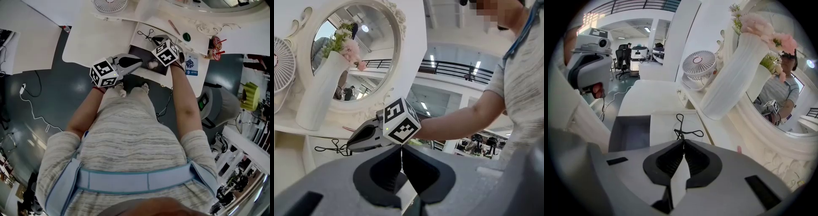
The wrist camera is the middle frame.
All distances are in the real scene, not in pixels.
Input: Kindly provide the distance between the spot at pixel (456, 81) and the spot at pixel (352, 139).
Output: ~306.9 centimeters
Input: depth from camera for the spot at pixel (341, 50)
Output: Approximately 16.3 centimeters.
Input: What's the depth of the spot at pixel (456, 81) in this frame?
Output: Estimated at 252.5 centimeters.
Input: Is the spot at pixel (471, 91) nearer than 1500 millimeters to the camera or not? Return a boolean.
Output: false
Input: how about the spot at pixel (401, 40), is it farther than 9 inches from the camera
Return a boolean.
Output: true
